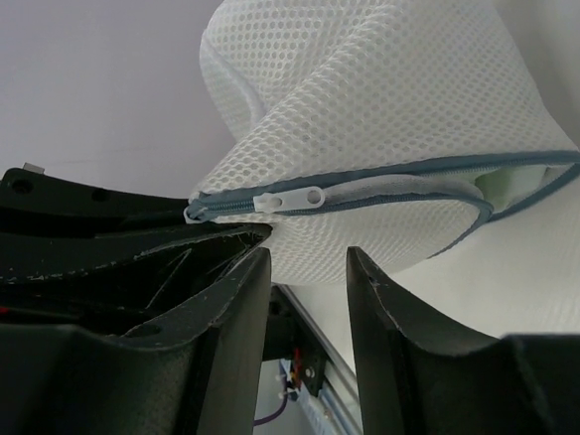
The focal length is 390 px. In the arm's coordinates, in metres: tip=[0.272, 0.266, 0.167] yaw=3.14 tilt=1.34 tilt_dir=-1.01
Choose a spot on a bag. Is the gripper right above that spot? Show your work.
Bag: pixel (371, 86)
Going straight down, the gripper lands at: (563, 248)
Gap right in the image ≈ 0.012 m, ignoring height (the point only appears left of the landing spot because of the viewpoint)
Gap up in the image ≈ 0.065 m
Image right, in the arm's axes = (cos(yaw), sin(yaw)) = (cos(3.14), sin(3.14)) = (-1.000, 0.002)
Image up, in the arm's axes = (-sin(yaw), cos(yaw)) = (-0.002, -1.000)
Move = gap right × image right + gap up × image up = 0.012 × (-1.000, 0.002) + 0.065 × (-0.002, -1.000) = (-0.012, -0.065) m
Goal = tip + move = (0.272, 0.266) + (-0.012, -0.065) = (0.260, 0.201) m
Length of the move = √((-0.012)² + (-0.065)²) = 0.066 m
Lined up (within 0.02 m)? 0.066 ≥ 0.02, so no
